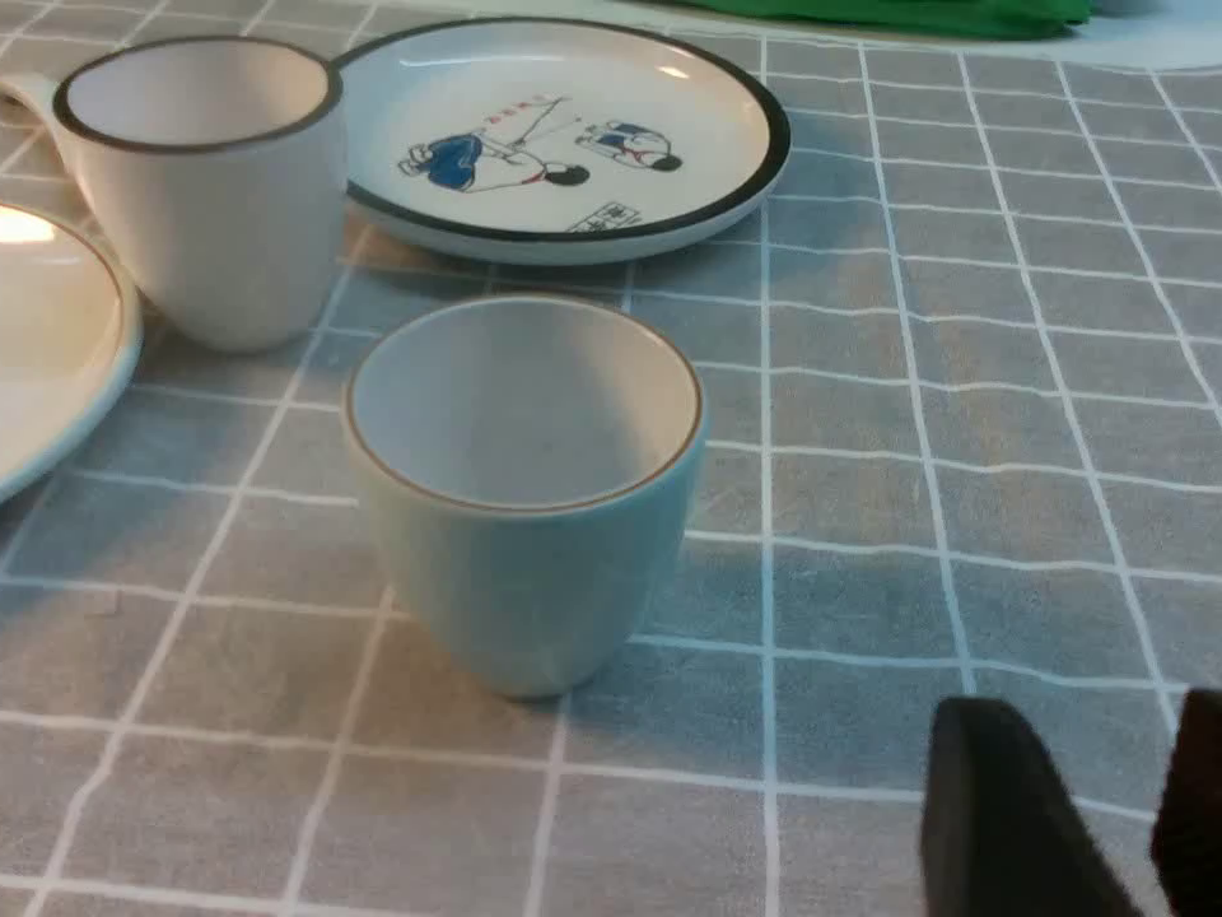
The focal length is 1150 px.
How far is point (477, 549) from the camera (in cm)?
22.2
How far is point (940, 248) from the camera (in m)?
0.444
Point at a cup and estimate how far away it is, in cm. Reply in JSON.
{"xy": [527, 471], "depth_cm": 29.3}
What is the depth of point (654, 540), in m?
0.237
